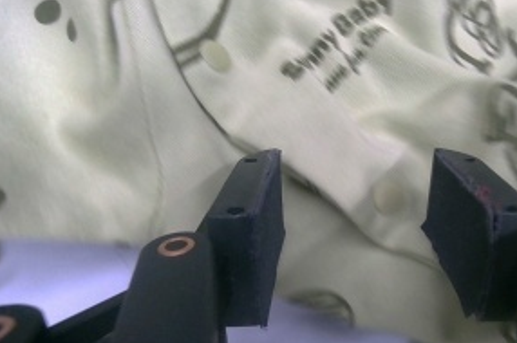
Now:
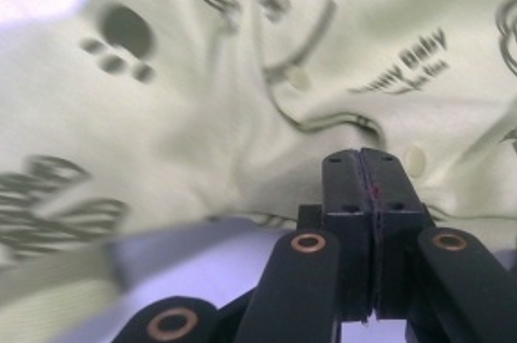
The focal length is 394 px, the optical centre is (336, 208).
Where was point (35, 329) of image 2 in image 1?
out of view
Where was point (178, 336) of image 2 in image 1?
on the gripper
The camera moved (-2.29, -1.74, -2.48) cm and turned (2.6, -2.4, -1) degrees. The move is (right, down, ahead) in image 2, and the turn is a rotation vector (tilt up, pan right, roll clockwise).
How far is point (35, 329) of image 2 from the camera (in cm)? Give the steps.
Same point in image 1: out of view, so can't triangulate
Estimated depth ≈ 11.8 cm
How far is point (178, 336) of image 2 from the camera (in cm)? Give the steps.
Same point in image 1: it moves with the camera, so can't triangulate
Estimated depth ≈ 6.0 cm
